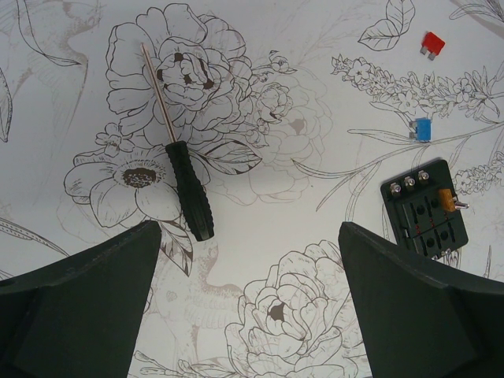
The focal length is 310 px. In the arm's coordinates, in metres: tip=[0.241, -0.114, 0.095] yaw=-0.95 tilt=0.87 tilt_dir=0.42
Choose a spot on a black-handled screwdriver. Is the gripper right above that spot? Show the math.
Black-handled screwdriver: at (188, 189)
Going straight down, the gripper lands at: (217, 209)
Gap right in the image ≈ -0.021 m
Gap up in the image ≈ 0.017 m
Image right, in the arm's axes = (cos(yaw), sin(yaw)) = (cos(-0.95), sin(-0.95)) = (0.582, -0.813)
Image up, in the arm's axes = (-sin(yaw), cos(yaw)) = (0.813, 0.582)
Move = gap right * image right + gap up * image up = -0.021 * (0.582, -0.813) + 0.017 * (0.813, 0.582) = (0.002, 0.027) m
Goal = tip + move = (0.241, -0.114) + (0.002, 0.027) = (0.243, -0.087) m
Length of the move = sqrt(0.002^2 + 0.027^2) = 0.027 m
Lined up (within 0.02 m)? 0.027 >= 0.02, so no
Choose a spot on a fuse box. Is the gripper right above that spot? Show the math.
Fuse box: at (424, 209)
Going straight down, the gripper lands at: (217, 209)
Gap right in the image ≈ 0.172 m
Gap up in the image ≈ -0.001 m
Image right, in the arm's axes = (cos(yaw), sin(yaw)) = (cos(-0.95), sin(-0.95)) = (0.582, -0.813)
Image up, in the arm's axes = (-sin(yaw), cos(yaw)) = (0.813, 0.582)
Move = gap right * image right + gap up * image up = 0.172 * (0.582, -0.813) + (-0.001) * (0.813, 0.582) = (0.099, -0.140) m
Goal = tip + move = (0.241, -0.114) + (0.099, -0.140) = (0.340, -0.254) m
Length of the move = sqrt(0.099^2 + (-0.140)^2) = 0.171 m
Lined up (within 0.02 m)? 0.171 >= 0.02, so no
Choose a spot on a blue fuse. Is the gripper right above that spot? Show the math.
Blue fuse: at (422, 129)
Going straight down, the gripper lands at: (217, 209)
Gap right in the image ≈ 0.183 m
Gap up in the image ≈ 0.068 m
Image right, in the arm's axes = (cos(yaw), sin(yaw)) = (cos(-0.95), sin(-0.95)) = (0.582, -0.813)
Image up, in the arm's axes = (-sin(yaw), cos(yaw)) = (0.813, 0.582)
Move = gap right * image right + gap up * image up = 0.183 * (0.582, -0.813) + 0.068 * (0.813, 0.582) = (0.162, -0.109) m
Goal = tip + move = (0.241, -0.114) + (0.162, -0.109) = (0.403, -0.223) m
Length of the move = sqrt(0.162^2 + (-0.109)^2) = 0.195 m
Lined up (within 0.02 m)? 0.195 >= 0.02, so no
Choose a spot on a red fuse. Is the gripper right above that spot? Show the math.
Red fuse: at (432, 42)
Going straight down, the gripper lands at: (217, 209)
Gap right in the image ≈ 0.191 m
Gap up in the image ≈ 0.145 m
Image right, in the arm's axes = (cos(yaw), sin(yaw)) = (cos(-0.95), sin(-0.95)) = (0.582, -0.813)
Image up, in the arm's axes = (-sin(yaw), cos(yaw)) = (0.813, 0.582)
Move = gap right * image right + gap up * image up = 0.191 * (0.582, -0.813) + 0.145 * (0.813, 0.582) = (0.229, -0.071) m
Goal = tip + move = (0.241, -0.114) + (0.229, -0.071) = (0.470, -0.185) m
Length of the move = sqrt(0.229^2 + (-0.071)^2) = 0.240 m
Lined up (within 0.02 m)? 0.240 >= 0.02, so no
